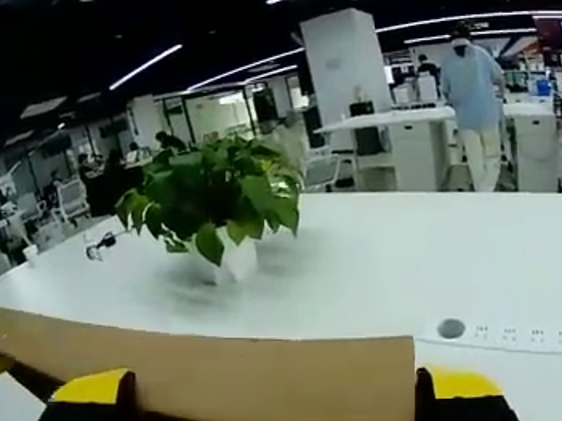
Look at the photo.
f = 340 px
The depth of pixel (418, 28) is 5140 millimetres.
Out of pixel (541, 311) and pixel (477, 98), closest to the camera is pixel (541, 311).
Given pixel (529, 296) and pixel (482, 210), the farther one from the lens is pixel (482, 210).
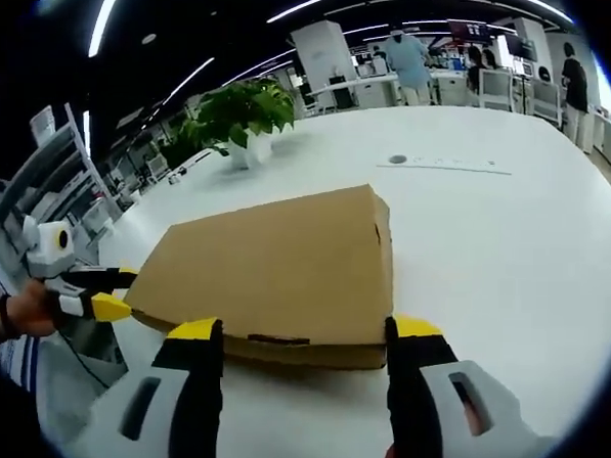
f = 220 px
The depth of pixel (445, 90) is 1828 millimetres.
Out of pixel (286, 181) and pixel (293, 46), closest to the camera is pixel (286, 181).
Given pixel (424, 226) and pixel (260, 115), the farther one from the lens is pixel (260, 115).
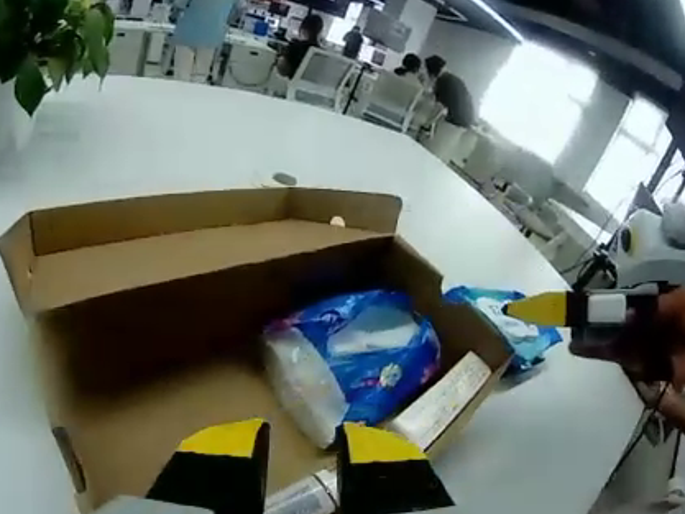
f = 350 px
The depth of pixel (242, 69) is 2556 millimetres.
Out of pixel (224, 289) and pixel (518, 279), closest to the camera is pixel (224, 289).
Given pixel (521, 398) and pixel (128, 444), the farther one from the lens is pixel (521, 398).
